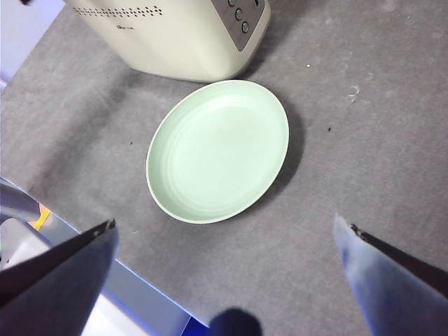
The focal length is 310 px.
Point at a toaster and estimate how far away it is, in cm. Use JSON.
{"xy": [190, 40], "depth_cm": 37.8}
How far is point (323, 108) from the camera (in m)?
0.38
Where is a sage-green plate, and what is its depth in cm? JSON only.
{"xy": [217, 153], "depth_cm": 41.5}
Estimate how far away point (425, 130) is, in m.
0.32
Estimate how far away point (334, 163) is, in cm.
34.6
